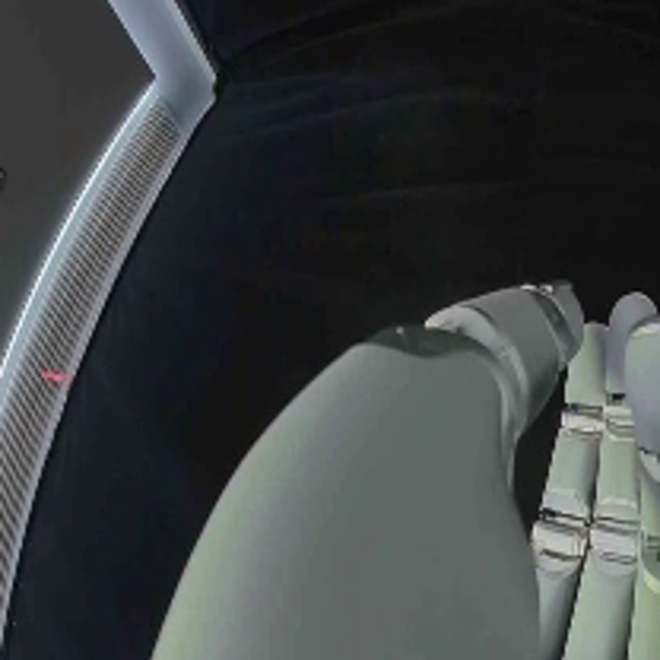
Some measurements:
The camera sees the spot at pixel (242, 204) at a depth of 124.3 cm.
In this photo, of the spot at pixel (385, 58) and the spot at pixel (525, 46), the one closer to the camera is the spot at pixel (525, 46).
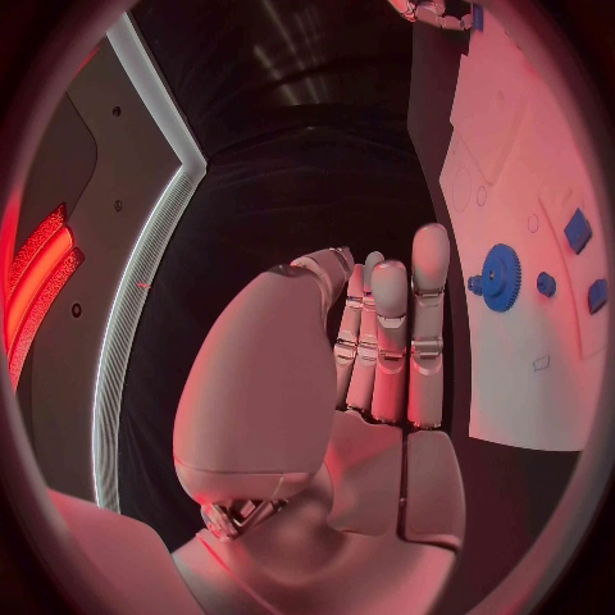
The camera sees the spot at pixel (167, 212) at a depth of 107.4 cm.
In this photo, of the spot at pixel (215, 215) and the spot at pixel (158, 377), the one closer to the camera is the spot at pixel (158, 377).
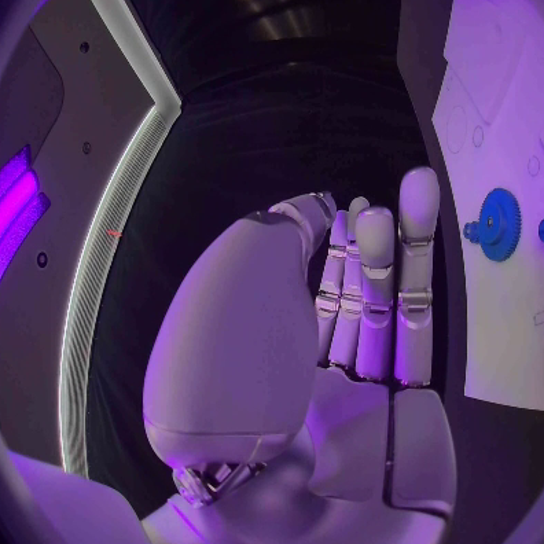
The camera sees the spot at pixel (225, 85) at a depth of 118.8 cm.
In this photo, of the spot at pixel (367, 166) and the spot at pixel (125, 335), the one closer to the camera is the spot at pixel (367, 166).
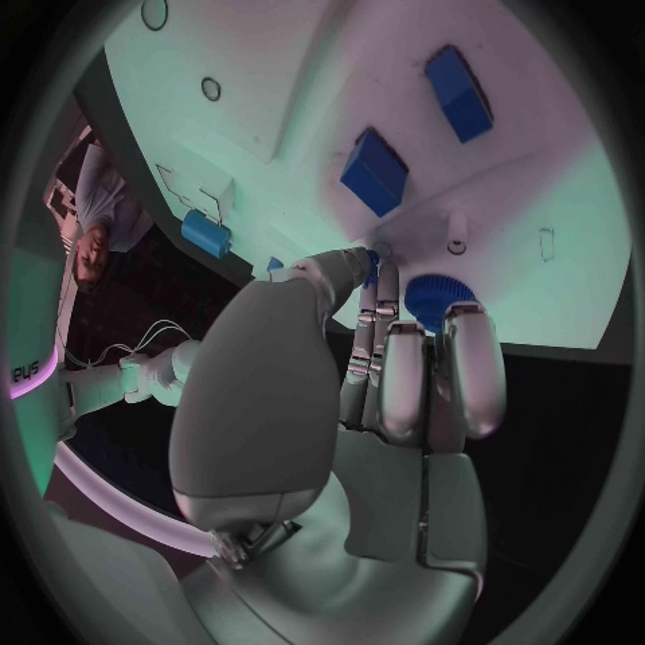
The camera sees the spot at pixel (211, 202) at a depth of 11.9 cm.
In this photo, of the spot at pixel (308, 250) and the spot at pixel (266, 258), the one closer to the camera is the spot at pixel (308, 250).
